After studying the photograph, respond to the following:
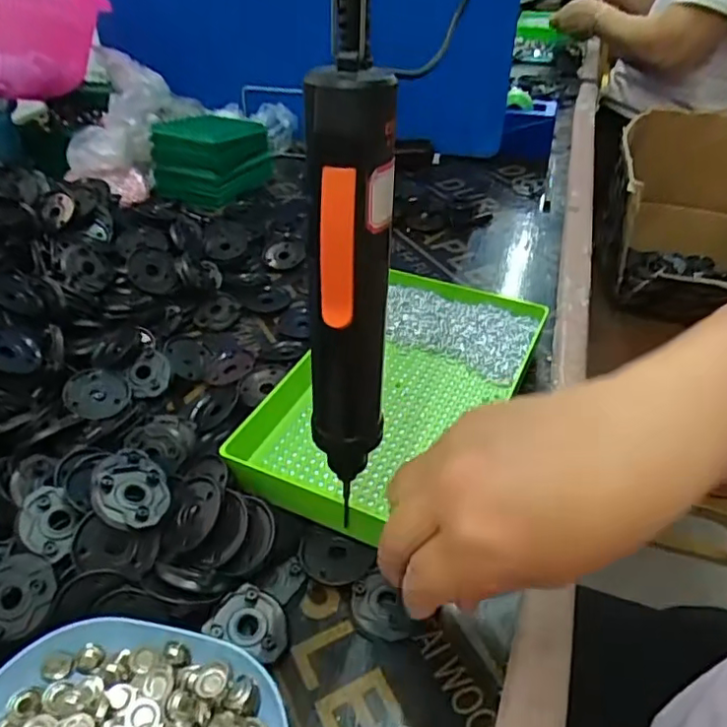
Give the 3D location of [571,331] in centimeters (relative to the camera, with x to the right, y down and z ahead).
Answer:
(17.4, -2.7, 49.6)

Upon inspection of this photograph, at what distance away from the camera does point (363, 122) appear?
0.644 feet

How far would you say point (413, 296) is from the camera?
20.18 inches

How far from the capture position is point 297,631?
31.5 centimetres

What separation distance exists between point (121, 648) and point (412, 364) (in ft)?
0.888

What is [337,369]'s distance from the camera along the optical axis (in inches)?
10.51

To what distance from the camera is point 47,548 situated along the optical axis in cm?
31.3

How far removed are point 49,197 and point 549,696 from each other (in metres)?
0.538

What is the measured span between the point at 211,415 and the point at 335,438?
0.598 feet

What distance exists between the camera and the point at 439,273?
603mm

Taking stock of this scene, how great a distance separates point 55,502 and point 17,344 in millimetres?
146

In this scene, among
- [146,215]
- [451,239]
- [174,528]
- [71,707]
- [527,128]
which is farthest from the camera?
[527,128]

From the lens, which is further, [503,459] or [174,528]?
[174,528]

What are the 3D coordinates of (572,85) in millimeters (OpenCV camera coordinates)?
(380, -505, 1080)

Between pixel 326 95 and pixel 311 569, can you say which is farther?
pixel 311 569

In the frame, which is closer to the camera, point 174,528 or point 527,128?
point 174,528

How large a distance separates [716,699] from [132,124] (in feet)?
2.365

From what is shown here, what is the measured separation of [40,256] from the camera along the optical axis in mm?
477

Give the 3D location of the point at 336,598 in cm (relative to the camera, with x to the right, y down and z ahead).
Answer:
(-1.5, 12.9, 32.8)

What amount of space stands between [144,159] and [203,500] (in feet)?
1.729

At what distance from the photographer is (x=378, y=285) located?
24.0cm

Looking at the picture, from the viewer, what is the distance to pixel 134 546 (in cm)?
32.2

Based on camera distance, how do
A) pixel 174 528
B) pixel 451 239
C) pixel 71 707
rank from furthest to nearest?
pixel 451 239, pixel 174 528, pixel 71 707
